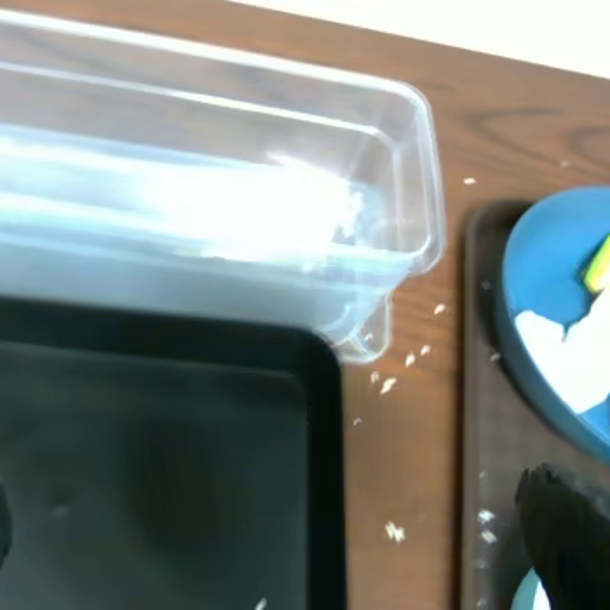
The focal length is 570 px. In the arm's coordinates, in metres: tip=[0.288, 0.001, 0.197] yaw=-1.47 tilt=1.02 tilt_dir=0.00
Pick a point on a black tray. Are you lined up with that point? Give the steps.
Black tray: at (149, 420)
Going straight down, the gripper lands at: (188, 592)
Gap right in the image: about -0.027 m
Gap up in the image: about 0.082 m
Image right, in the arm's axes = (cos(yaw), sin(yaw)) = (cos(-1.47), sin(-1.47)) = (0.101, -0.995)
Image up, in the arm's axes = (-sin(yaw), cos(yaw)) = (0.995, 0.101)
Move = gap right * image right + gap up * image up = -0.027 * (0.101, -0.995) + 0.082 * (0.995, 0.101) = (0.079, 0.035) m
New position = tip + move = (0.288, 0.001) + (0.079, 0.035) = (0.367, 0.036) m
Distance to move = sqrt(0.079^2 + 0.035^2) = 0.086 m
Lined up (within 0.02 m)? 0.086 >= 0.02, so no
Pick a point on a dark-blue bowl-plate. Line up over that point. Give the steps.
Dark-blue bowl-plate: at (563, 227)
Going straight down, the gripper lands at: (188, 592)
Gap right in the image: about 0.238 m
Gap up in the image: about 0.224 m
Image right, in the arm's axes = (cos(yaw), sin(yaw)) = (cos(-1.47), sin(-1.47)) = (0.101, -0.995)
Image up, in the arm's axes = (-sin(yaw), cos(yaw)) = (0.995, 0.101)
Move = gap right * image right + gap up * image up = 0.238 * (0.101, -0.995) + 0.224 * (0.995, 0.101) = (0.247, -0.214) m
New position = tip + move = (0.288, 0.001) + (0.247, -0.214) = (0.535, -0.213) m
Distance to move = sqrt(0.247^2 + (-0.214)^2) = 0.327 m
Lined up to begin with (within 0.02 m)? 0.327 >= 0.02, so no
